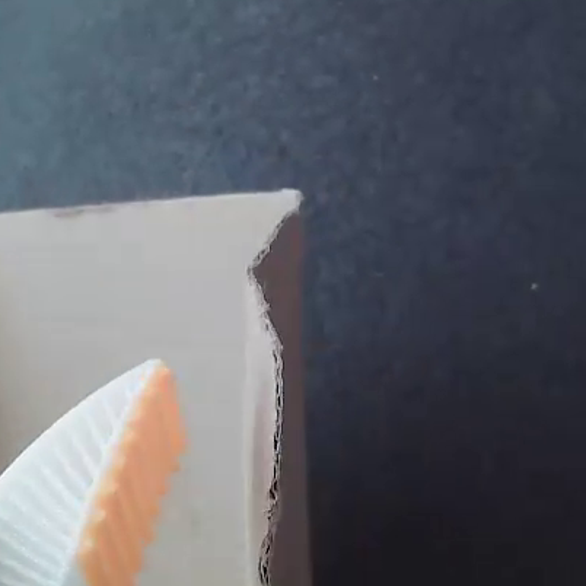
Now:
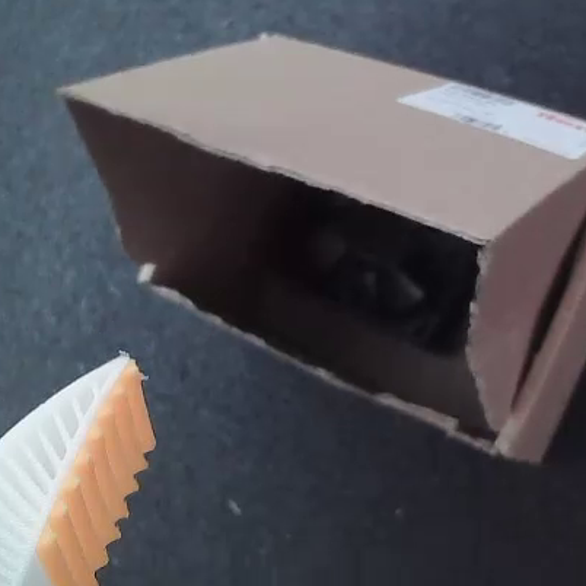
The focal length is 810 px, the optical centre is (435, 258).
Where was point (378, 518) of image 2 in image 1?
out of view
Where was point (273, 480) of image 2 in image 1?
out of view
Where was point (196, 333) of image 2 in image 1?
out of view
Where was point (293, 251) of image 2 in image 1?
out of view
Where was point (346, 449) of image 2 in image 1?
out of view
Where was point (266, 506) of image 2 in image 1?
out of view
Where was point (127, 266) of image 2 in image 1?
out of view
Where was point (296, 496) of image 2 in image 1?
out of view
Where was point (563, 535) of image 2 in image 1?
out of view
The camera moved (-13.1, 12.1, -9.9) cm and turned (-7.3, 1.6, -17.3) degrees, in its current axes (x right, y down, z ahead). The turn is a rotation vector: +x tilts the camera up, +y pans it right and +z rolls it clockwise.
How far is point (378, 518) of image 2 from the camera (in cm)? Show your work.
In image 1: out of view, so can't triangulate
Estimated depth ≈ 35.9 cm
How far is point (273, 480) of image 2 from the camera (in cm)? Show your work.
In image 1: out of view, so can't triangulate
Estimated depth ≈ 37.7 cm
